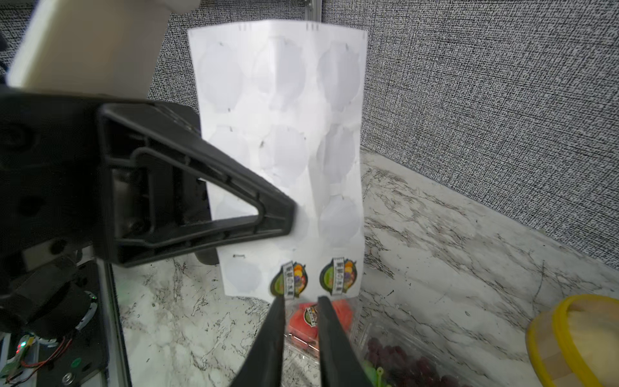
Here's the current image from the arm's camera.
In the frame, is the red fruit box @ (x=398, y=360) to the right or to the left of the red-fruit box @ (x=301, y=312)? right
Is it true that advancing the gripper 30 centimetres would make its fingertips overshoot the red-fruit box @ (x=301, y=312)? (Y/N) Y
